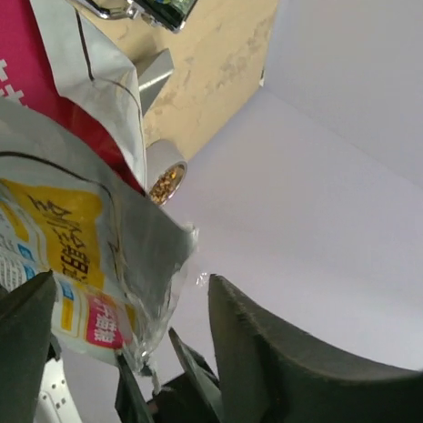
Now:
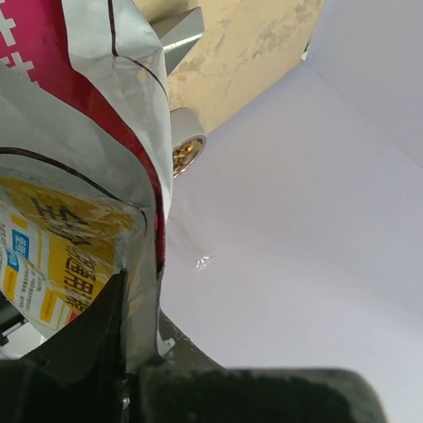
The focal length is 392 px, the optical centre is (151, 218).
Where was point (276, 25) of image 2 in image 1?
[233, 57]
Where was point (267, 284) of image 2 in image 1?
[265, 291]
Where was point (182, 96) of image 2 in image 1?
[160, 129]
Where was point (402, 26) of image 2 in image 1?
[341, 45]
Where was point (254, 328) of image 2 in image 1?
hidden
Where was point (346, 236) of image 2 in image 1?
[329, 236]
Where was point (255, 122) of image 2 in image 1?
[228, 145]
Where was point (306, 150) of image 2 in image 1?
[278, 164]
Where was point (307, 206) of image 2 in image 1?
[289, 214]
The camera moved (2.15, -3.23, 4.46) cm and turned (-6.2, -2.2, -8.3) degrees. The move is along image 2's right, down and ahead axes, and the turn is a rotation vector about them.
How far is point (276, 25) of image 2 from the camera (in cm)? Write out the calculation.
In image 1: (233, 57)
Lens distortion: small
With the camera's turn undone = (233, 57) rotated by (6.2, 2.2, 8.3) degrees = (281, 19)
Parallax in y = 19 - 25 = -6 px, too small to triangulate
Depth: about 66.0 cm
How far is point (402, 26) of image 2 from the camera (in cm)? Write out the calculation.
In image 1: (341, 45)
Lens distortion: small
With the camera's turn undone = (341, 45) rotated by (6.2, 2.2, 8.3) degrees = (399, 21)
Parallax in y = 21 - 26 = -5 px, too small to triangulate
Depth: about 65.1 cm
